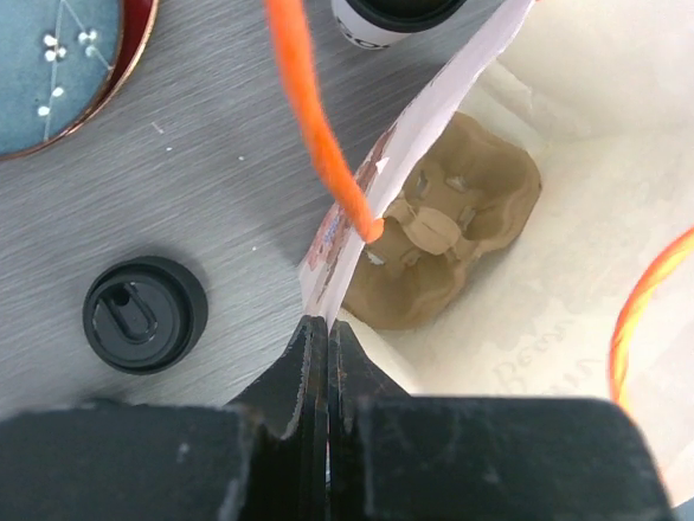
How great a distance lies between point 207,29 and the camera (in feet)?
1.143

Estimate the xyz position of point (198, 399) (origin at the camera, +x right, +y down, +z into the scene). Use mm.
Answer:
(-130, 122, 401)

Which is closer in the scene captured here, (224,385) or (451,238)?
(451,238)

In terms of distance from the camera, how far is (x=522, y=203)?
0.341m

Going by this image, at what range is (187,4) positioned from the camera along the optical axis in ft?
1.127

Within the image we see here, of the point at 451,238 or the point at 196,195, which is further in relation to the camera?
the point at 196,195

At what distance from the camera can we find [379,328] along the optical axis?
37.5 cm

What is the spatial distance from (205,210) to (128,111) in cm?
9.3

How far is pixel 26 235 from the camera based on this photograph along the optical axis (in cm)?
35.7

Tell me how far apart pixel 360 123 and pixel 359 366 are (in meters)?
0.307

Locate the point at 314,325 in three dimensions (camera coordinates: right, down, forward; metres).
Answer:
(-0.009, 0.018, 0.132)

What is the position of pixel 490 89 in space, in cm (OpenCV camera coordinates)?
(10.7, -12.7, 34.9)

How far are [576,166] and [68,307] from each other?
40.2 cm

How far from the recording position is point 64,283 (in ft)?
1.207

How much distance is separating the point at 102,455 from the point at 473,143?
34.7 centimetres

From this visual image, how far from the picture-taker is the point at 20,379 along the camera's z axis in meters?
0.377

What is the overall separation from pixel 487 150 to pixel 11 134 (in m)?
0.340

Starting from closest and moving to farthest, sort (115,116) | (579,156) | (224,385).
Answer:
(579,156) → (115,116) → (224,385)

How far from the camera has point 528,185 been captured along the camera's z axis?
34.1 cm

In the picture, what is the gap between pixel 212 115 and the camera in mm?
360

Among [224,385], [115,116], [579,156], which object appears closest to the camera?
[579,156]

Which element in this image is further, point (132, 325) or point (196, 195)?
point (196, 195)

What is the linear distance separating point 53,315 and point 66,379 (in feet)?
0.186
